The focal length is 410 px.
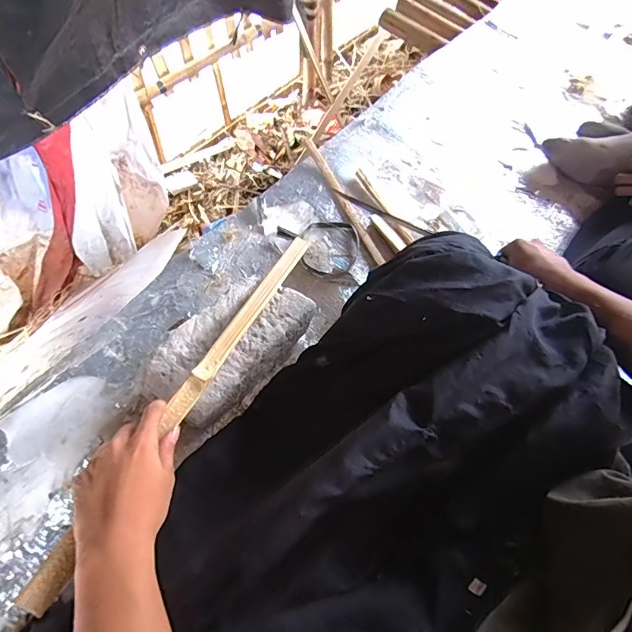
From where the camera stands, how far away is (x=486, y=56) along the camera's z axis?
40.11 inches

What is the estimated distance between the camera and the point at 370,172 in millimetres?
805

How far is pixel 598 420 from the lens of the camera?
1.297 feet

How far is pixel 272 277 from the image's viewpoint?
599 mm

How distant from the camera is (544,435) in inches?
15.77

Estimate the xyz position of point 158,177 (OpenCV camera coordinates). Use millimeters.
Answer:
(-442, -387, 1147)

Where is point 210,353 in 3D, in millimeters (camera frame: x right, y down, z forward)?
(-128, 45, 499)

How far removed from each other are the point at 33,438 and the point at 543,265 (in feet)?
2.325

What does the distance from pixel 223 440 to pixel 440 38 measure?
1.111 m

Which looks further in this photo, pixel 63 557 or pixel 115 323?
pixel 115 323

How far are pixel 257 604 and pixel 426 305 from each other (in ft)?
1.042

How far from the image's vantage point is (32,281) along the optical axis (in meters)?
1.122

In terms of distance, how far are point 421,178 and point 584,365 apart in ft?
1.687

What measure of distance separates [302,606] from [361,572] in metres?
0.064

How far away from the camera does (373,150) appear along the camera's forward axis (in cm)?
83.5

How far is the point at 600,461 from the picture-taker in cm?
39.4

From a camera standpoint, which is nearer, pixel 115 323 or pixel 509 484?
pixel 509 484

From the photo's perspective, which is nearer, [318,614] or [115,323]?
[318,614]

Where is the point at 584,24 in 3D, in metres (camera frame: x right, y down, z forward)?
(0.724, -0.787, 1.106)

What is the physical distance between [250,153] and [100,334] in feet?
3.272

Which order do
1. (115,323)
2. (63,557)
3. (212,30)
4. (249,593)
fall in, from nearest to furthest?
(249,593) → (63,557) → (115,323) → (212,30)

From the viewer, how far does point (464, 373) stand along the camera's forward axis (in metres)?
0.417

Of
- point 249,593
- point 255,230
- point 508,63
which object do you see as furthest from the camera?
point 508,63
